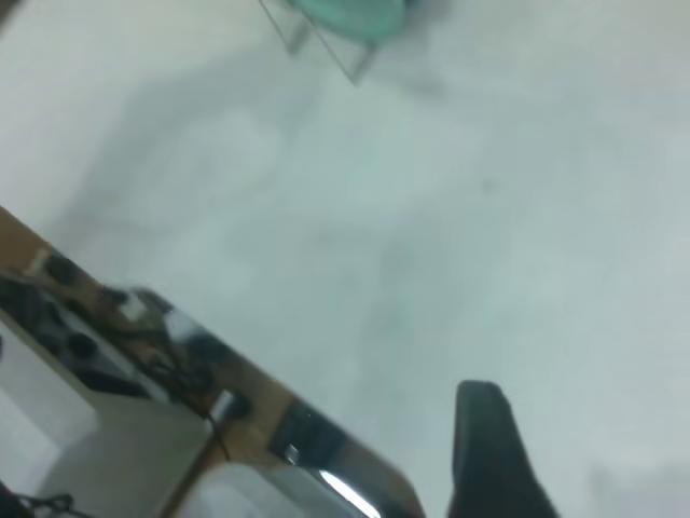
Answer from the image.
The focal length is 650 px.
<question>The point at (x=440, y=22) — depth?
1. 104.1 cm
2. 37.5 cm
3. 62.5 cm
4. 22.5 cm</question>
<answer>3</answer>
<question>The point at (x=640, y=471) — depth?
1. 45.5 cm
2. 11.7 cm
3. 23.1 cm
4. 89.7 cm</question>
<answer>1</answer>
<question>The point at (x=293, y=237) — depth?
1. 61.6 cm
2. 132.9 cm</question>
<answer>1</answer>
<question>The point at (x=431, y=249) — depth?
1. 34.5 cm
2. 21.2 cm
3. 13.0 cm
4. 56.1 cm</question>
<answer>4</answer>
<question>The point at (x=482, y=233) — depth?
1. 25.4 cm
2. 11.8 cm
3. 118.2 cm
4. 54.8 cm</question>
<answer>4</answer>
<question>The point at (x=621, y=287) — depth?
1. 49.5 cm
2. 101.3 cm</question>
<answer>1</answer>
